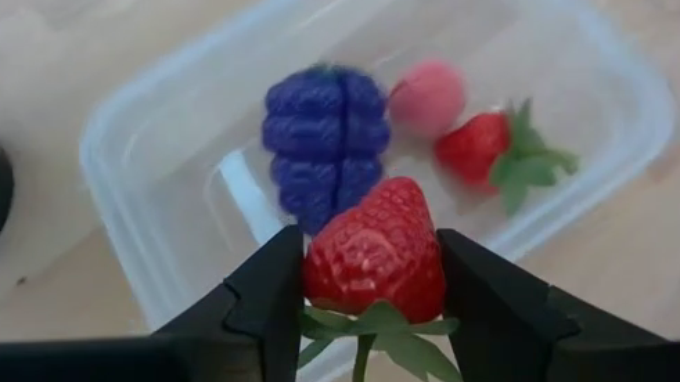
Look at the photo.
**Question:** Set the gripper width for the pink fruit at pixel 428,98: how wide is it?
**Answer:** about 2.8 centimeters

**Question:** Compute the depth of the purple bumpy fruit at pixel 326,143 in camera coordinates.
**Answer:** about 15.3 centimeters

**Question:** Q: distance between the pink fruit at pixel 428,98 and the purple bumpy fruit at pixel 326,143?
**Answer:** about 4.9 centimeters

